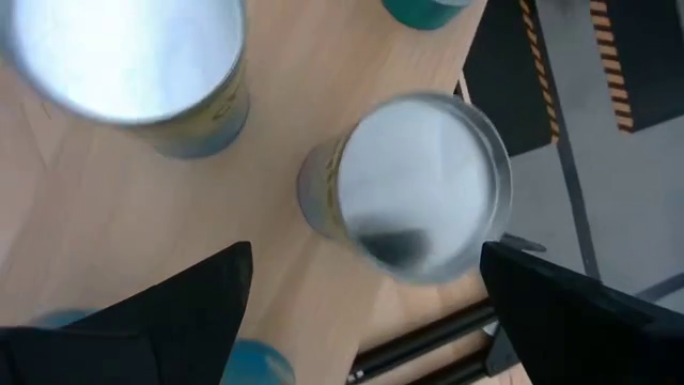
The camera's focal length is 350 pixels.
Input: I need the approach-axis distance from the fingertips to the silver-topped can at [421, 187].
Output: 2.6 cm
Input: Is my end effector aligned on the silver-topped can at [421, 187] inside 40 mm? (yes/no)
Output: yes
